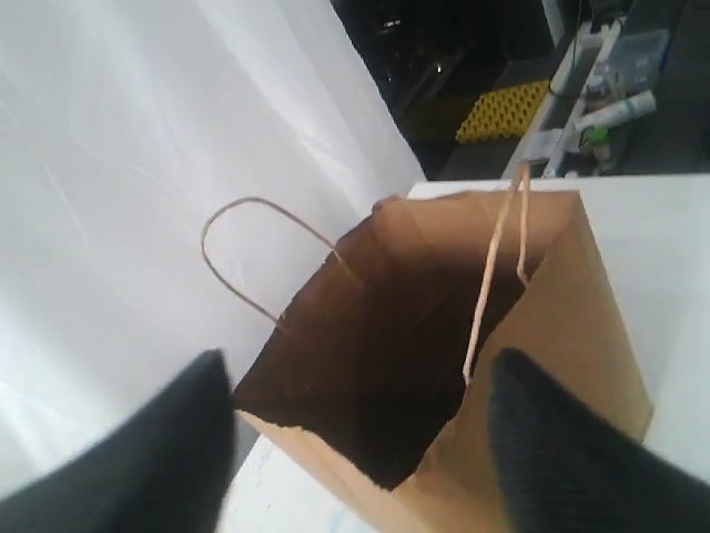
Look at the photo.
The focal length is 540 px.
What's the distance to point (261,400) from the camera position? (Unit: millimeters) approx. 422 millimetres
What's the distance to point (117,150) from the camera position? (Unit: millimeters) approx. 626 millimetres
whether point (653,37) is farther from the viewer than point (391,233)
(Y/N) Y
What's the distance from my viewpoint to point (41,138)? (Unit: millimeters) approx. 567 millimetres
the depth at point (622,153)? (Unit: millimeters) approx. 1741 millimetres
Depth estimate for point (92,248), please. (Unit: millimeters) approx. 613 millimetres
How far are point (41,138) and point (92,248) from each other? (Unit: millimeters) approx. 126 millimetres
